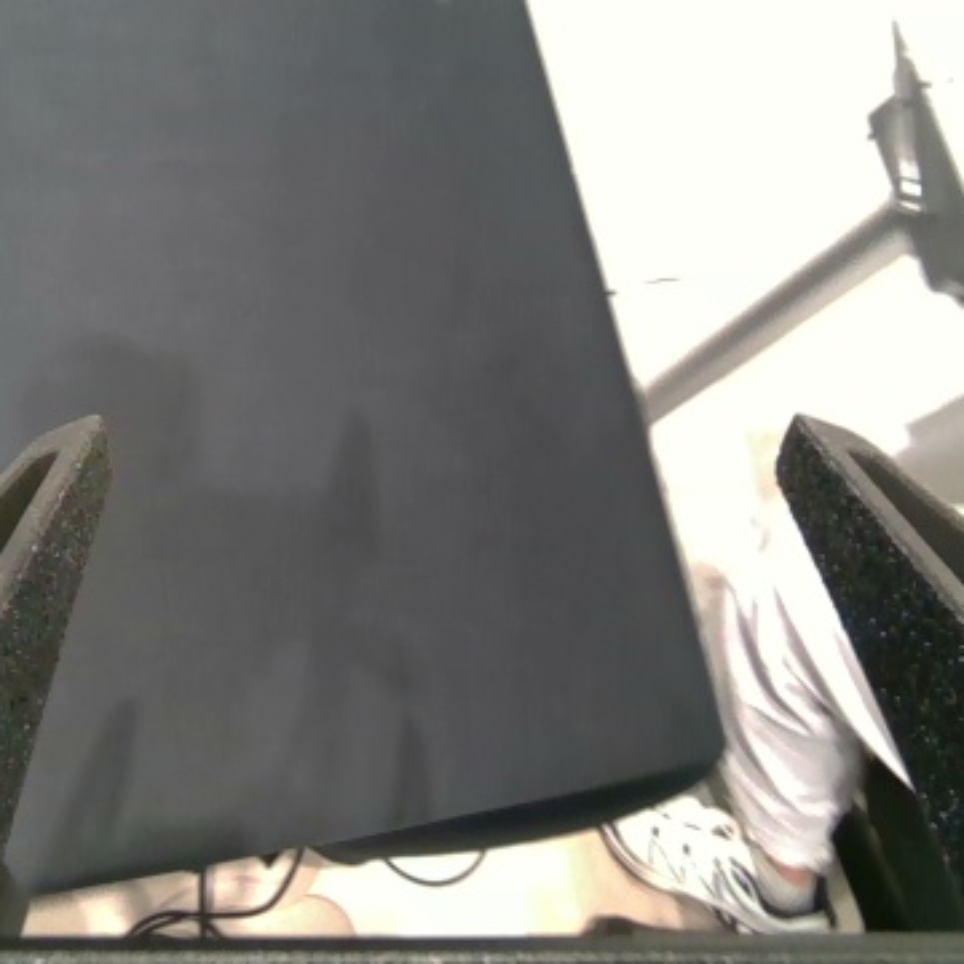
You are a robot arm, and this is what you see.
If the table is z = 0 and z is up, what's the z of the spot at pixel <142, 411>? 0 mm
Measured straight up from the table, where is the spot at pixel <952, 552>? 246 mm
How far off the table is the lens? 318 mm
